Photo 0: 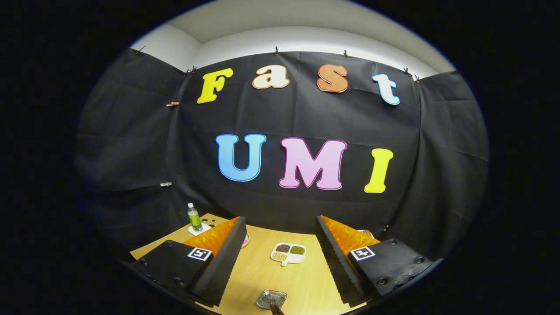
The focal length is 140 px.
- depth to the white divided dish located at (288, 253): 22.0 inches.
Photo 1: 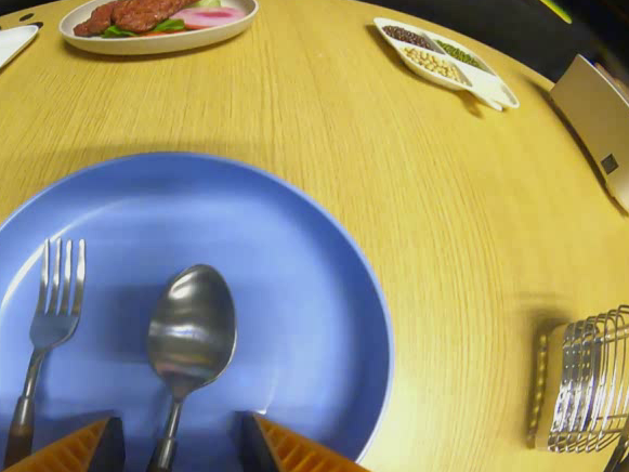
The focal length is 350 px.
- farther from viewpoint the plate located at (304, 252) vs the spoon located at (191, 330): The plate.
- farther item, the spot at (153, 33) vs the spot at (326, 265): The spot at (153, 33).
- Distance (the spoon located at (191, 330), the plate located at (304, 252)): 2.9 inches.
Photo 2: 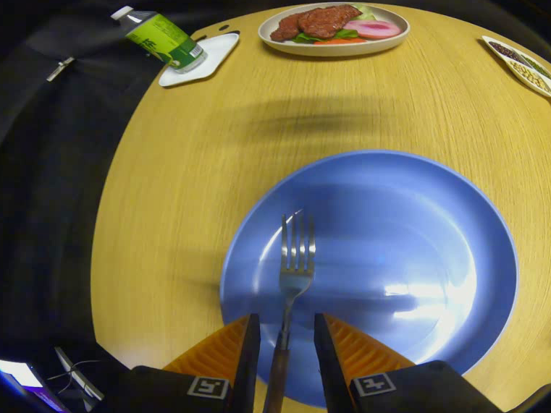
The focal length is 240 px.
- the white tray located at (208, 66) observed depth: 11.7 inches.
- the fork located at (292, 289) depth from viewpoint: 6.4 inches.
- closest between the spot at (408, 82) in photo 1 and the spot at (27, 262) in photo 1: The spot at (27, 262) in photo 1.
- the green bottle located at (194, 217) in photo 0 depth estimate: 25.5 inches.
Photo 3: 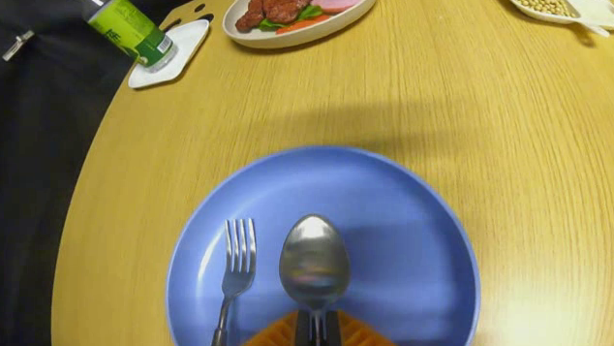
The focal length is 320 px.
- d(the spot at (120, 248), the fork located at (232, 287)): 6.9 inches.
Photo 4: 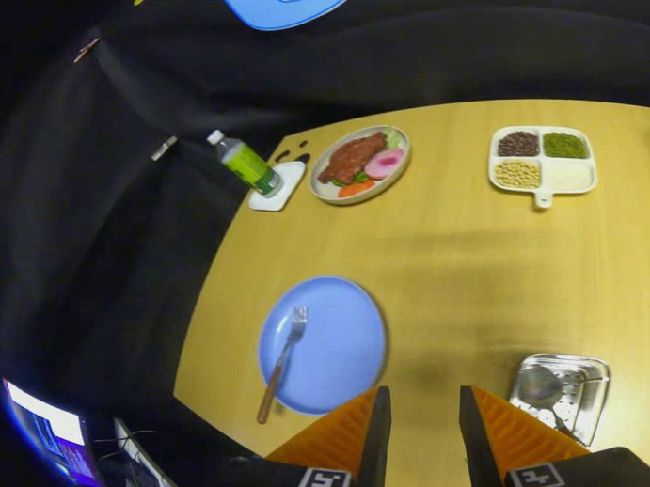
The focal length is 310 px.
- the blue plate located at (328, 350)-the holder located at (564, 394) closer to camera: The holder.
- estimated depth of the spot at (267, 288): 21.6 inches.
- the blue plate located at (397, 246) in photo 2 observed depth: 5.9 inches.
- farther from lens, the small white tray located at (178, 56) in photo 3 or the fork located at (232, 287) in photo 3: The small white tray.
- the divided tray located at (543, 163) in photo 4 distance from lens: 13.5 inches.
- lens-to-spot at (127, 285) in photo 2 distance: 10.2 inches.
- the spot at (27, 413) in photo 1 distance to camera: 3.8 inches.
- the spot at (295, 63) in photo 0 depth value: 30.0 inches.
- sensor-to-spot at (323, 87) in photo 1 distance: 10.8 inches.
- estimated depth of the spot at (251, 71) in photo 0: 31.7 inches.
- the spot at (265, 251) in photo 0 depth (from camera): 23.2 inches.
